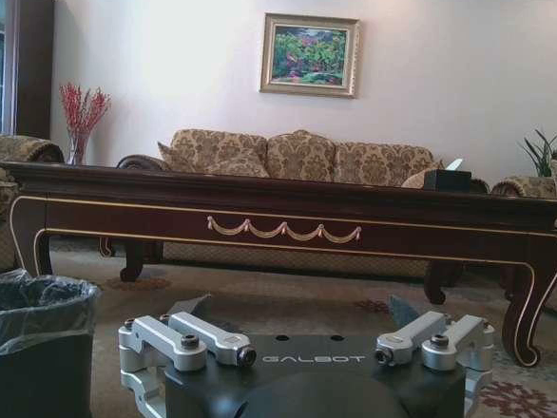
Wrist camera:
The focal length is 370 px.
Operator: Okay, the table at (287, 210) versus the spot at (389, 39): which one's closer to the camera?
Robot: The table at (287, 210), by the look of it.
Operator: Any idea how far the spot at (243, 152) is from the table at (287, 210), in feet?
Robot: It comes to 6.0 feet.
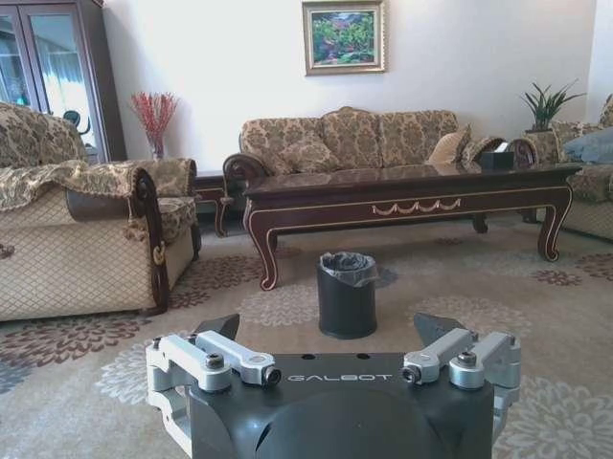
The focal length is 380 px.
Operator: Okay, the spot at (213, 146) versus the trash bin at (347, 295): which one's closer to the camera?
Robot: The trash bin at (347, 295), by the look of it.
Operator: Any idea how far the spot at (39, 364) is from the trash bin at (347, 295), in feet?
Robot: It comes to 3.7 feet.
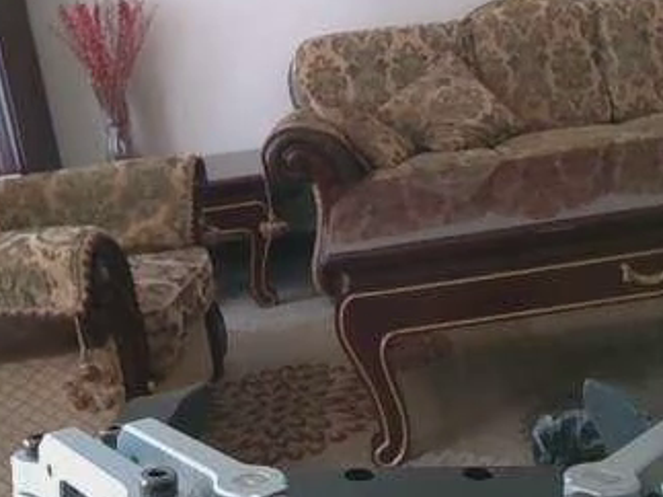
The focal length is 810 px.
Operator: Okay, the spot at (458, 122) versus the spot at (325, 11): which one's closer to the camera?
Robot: The spot at (458, 122), by the look of it.
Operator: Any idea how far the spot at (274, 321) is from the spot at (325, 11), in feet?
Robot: It comes to 4.9 feet.
